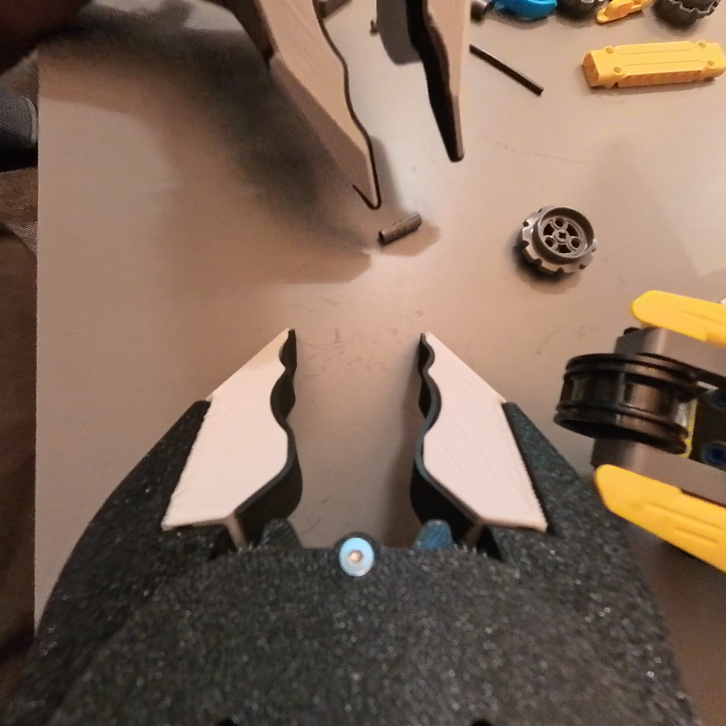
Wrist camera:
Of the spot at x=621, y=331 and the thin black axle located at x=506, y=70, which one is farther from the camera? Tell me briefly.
the thin black axle located at x=506, y=70
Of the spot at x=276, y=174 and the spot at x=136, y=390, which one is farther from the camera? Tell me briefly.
the spot at x=276, y=174
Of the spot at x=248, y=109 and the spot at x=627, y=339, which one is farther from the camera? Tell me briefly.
the spot at x=248, y=109
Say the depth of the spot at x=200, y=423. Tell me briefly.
Somewhere near 84 mm.
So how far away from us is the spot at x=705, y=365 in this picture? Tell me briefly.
82 mm or so.
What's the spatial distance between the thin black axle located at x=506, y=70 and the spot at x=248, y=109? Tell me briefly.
It comes to 167 mm.
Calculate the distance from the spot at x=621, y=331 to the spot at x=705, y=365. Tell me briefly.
My estimate is 93 mm.
